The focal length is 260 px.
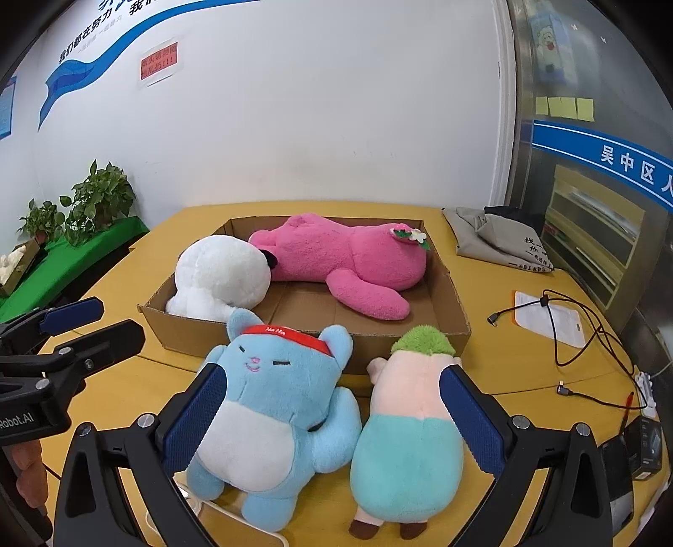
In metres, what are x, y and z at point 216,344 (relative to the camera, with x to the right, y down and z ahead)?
(-0.154, 0.071, 0.311)

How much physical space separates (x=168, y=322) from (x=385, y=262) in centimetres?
33.5

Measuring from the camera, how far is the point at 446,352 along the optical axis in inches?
8.72

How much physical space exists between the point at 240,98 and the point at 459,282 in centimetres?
95.4

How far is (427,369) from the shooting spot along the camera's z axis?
0.208m

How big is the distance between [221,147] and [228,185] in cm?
16.5

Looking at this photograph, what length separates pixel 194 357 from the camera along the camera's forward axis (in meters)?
0.342

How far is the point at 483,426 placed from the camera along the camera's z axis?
0.068m

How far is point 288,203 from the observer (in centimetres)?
92.7

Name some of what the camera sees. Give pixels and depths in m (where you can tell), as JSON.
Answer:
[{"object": "cardboard box", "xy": [457, 312], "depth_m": 0.319}, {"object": "yellow table", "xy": [526, 379], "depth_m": 0.290}, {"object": "red wall notice", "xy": [162, 62]}]

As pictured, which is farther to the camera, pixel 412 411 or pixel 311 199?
pixel 311 199

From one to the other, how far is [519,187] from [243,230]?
0.988 meters

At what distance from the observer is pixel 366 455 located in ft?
0.559

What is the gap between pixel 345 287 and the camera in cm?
40.6

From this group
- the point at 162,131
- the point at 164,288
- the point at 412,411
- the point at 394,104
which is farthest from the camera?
the point at 162,131

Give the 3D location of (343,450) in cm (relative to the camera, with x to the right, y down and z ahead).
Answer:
(0.8, 13.9, 19.5)

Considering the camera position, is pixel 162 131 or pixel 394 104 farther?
pixel 162 131

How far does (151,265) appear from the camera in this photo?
0.586m
